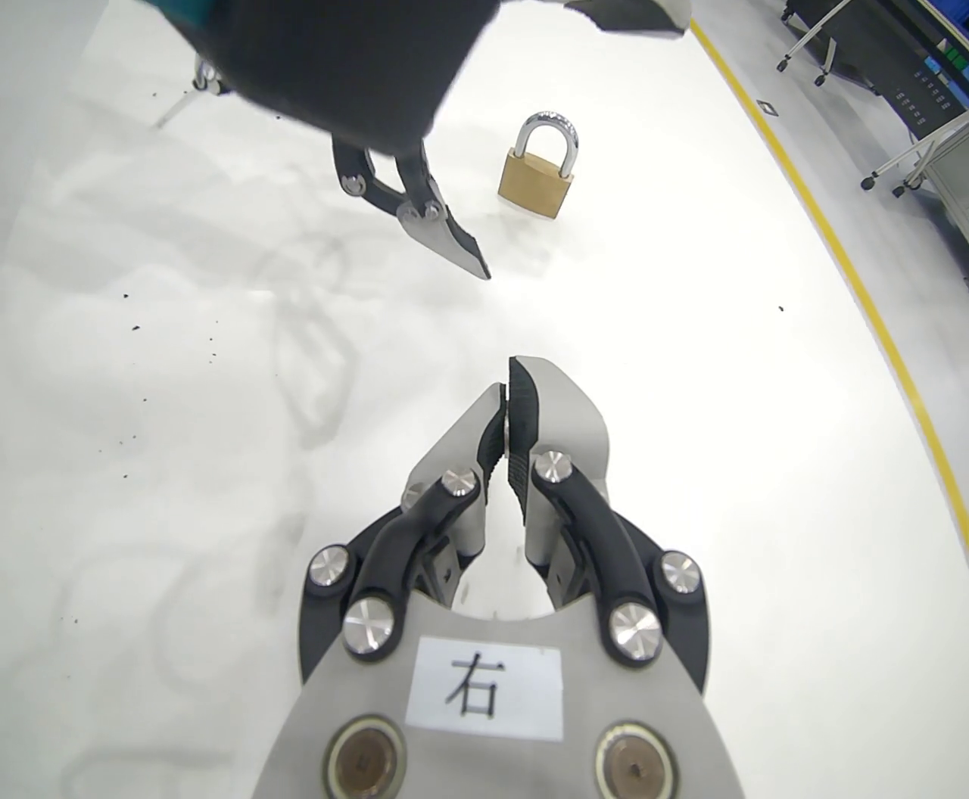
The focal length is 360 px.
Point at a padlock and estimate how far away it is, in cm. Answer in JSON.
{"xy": [537, 177], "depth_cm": 23.0}
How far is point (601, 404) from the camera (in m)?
0.206
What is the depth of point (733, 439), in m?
0.216
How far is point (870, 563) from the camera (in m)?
0.206
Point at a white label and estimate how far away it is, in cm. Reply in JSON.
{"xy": [486, 687], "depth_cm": 4.9}
